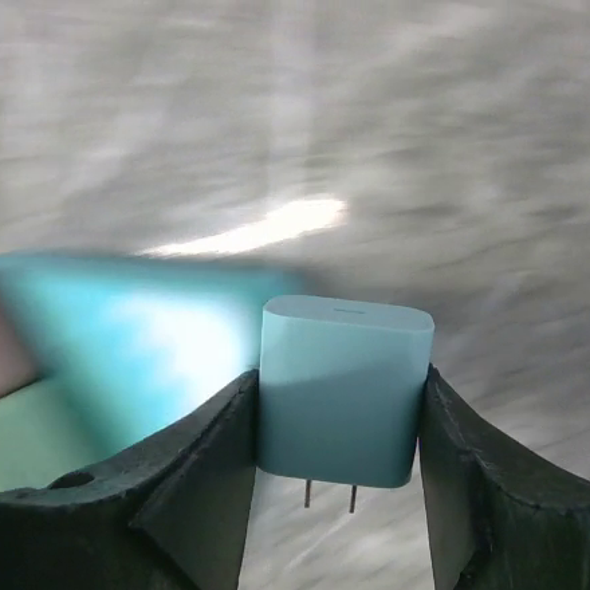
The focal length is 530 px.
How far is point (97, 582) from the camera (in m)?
0.059
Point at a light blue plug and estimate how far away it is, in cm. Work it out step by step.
Pixel: (342, 362)
Edge pixels: (330, 482), (350, 302)
Size in pixels = √((350 − 330)² + (482 − 302)²) = 181 px
Actual size ≈ 4.7 cm
Distance = focal length × actual size / size in pixels = 530 × 4.7 / 181 = 13.8 cm
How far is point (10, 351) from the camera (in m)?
0.166
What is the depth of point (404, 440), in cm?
13.2
